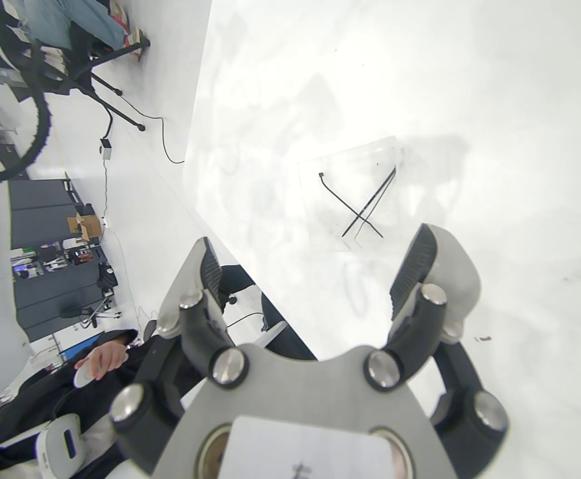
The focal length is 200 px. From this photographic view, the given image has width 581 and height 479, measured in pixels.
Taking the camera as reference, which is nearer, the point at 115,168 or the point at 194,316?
the point at 194,316

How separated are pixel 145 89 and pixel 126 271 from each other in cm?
270.8

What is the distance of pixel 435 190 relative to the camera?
17.0 cm

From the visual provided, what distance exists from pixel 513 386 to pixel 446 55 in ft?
0.890

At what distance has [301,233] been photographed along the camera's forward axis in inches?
10.21

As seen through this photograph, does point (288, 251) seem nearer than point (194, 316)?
No

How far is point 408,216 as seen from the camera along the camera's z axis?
186mm

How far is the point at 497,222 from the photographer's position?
0.153 metres

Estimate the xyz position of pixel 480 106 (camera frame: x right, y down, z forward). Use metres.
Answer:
(0.123, -0.084, 0.145)

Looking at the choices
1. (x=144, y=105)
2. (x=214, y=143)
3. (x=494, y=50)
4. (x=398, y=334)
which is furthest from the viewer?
(x=144, y=105)

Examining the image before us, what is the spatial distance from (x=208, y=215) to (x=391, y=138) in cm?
31.8

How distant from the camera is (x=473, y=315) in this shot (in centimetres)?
17.5

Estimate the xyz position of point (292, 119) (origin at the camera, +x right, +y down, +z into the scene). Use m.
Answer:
(-0.018, -0.120, 0.230)

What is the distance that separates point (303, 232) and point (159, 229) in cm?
242.5

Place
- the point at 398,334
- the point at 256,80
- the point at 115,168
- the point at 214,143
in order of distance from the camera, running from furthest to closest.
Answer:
the point at 115,168 > the point at 214,143 > the point at 256,80 > the point at 398,334

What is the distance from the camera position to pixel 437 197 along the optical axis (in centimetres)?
17.0

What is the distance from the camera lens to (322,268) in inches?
9.99

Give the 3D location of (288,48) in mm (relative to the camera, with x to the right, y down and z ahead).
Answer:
(-20, -186, 215)

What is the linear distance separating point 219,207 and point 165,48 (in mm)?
1786

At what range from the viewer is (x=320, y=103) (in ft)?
0.684

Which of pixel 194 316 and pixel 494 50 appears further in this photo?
pixel 494 50

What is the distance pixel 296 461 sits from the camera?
0.142 feet

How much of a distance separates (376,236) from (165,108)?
1.997m
